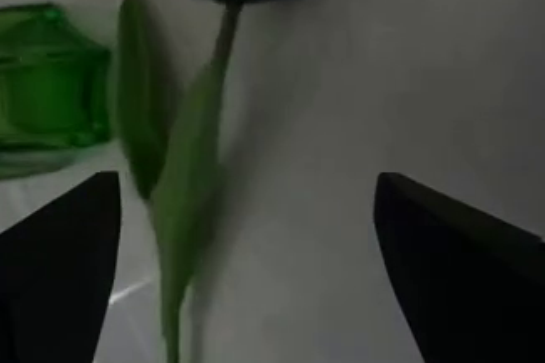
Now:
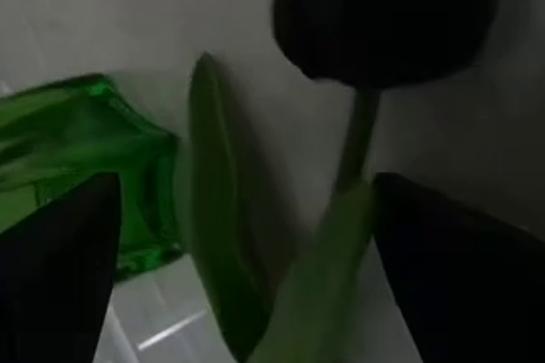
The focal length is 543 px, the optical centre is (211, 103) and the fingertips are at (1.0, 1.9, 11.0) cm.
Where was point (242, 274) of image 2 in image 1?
[150, 144]
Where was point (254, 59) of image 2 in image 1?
out of view
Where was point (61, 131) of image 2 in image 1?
[20, 37]
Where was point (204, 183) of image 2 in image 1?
[124, 77]
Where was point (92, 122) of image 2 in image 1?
[45, 34]
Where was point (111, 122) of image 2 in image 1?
[59, 36]
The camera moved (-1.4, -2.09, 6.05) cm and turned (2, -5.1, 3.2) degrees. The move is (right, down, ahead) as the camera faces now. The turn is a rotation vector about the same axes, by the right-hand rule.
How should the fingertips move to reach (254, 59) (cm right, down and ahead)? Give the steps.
In image 1: out of view, so can't triangulate
Depth ≈ 12.7 cm
Right of the camera = (x - centre x) × depth / focal length = (254 - 211) × 12.7 / 543 = 1.0 cm
Down from the camera = (y - centre y) × depth / focal length = (59 - 103) × 12.7 / 543 = -1.0 cm
Offset = (right, down, depth) - fingertips = (1.0, -1.0, 12.7) - (1.0, 1.9, 11.0) = (0.0, -2.9, 1.7) cm
Between the fingers? no
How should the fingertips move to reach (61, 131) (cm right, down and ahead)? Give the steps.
In image 1: (20, 37)
Lens distortion: small
Corrected for the turn = (20, 37) rotated by (-2, 5.1, -3.2) degrees = (71, 67)
Shift in y = 67 - 131 = -64 px
Pixels from centre = 67 - 103 = -36 px
Depth = (focal length × move down - pixels from centre × move ahead) / shift = (543 × (-2.09) - (-36) × 6.05) / (-64) = (-1134.87 - (-217.8)) / (-64) = -917.07 / (-64) = 14.3 cm
Right of the camera = (x - centre x) × depth / focal length = (61 - 211) × 14.3 / 543 = -4.0 cm
Down from the camera = (y - centre y) × depth / focal length = (131 - 103) × 14.3 / 543 = 0.7 cm
Offset = (right, down, depth) - fingertips = (-4.0, 0.7, 14.3) - (1.0, 1.9, 11.0) = (-5.0, -1.2, 3.3) cm
Between the fingers? no
